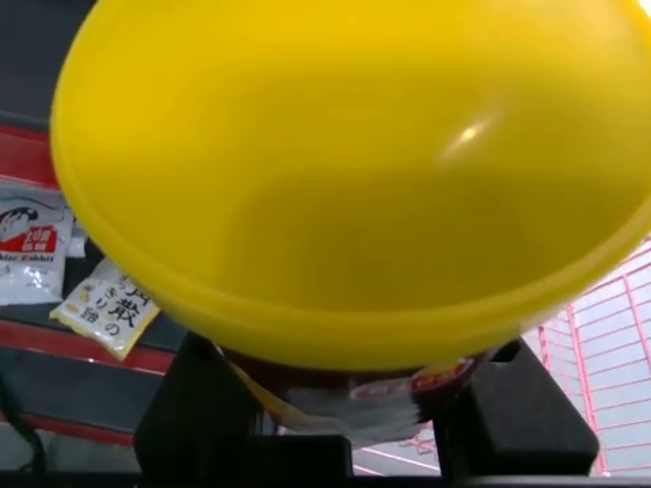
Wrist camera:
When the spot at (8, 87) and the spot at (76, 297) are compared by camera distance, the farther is the spot at (76, 297).
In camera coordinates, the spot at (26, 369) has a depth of 93.3 centimetres.
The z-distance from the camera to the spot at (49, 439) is 92.5 centimetres.
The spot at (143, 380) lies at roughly 98.4 centimetres from the camera.
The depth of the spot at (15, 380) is 91.7 centimetres.
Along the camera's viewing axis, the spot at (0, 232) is 62.8 centimetres out.
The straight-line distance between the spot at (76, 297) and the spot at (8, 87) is 40.2 centimetres.
